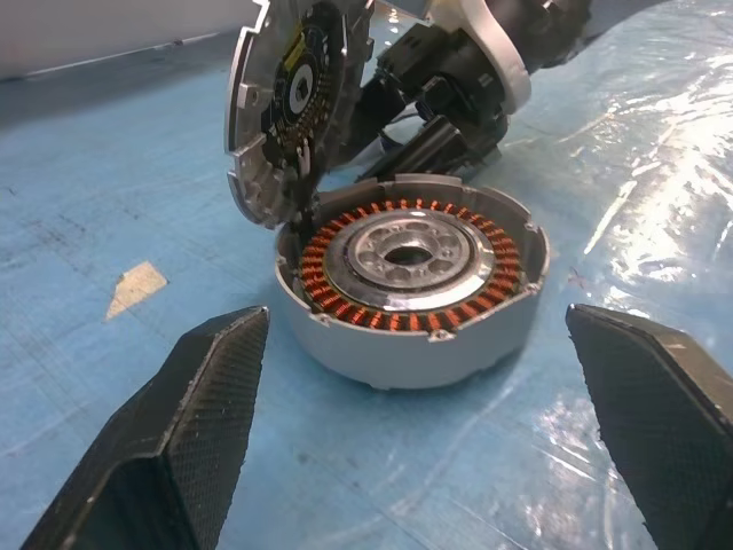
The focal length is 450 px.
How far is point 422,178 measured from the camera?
19.2 centimetres

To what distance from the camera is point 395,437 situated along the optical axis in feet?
0.45

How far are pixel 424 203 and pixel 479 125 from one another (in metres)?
0.06

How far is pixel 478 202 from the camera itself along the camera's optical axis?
184 mm

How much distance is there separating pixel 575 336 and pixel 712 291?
0.12 m

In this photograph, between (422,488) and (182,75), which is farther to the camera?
(182,75)

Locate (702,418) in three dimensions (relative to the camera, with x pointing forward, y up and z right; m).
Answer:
(0.064, -0.020, 0.048)

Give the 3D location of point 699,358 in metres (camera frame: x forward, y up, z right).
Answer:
(0.072, -0.013, 0.053)

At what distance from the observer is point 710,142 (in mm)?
285

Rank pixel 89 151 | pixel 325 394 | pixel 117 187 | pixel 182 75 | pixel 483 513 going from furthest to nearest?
pixel 182 75, pixel 89 151, pixel 117 187, pixel 325 394, pixel 483 513

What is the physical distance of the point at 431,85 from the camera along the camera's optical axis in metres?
0.21

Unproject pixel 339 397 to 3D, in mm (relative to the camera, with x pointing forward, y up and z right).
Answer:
(149, -39, -9)

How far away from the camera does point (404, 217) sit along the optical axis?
0.18 meters

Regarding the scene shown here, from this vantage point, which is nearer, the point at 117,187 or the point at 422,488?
the point at 422,488

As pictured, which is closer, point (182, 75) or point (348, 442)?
point (348, 442)

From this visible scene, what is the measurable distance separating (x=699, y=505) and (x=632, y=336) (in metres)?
0.03

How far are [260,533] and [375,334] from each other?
60mm

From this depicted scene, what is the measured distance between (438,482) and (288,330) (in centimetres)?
7.9

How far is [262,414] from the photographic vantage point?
0.14 meters

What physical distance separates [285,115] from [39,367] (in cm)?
12.9

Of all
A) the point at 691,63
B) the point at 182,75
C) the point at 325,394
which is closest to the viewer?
the point at 325,394

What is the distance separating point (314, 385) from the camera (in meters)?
0.15

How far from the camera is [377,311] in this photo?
144 millimetres
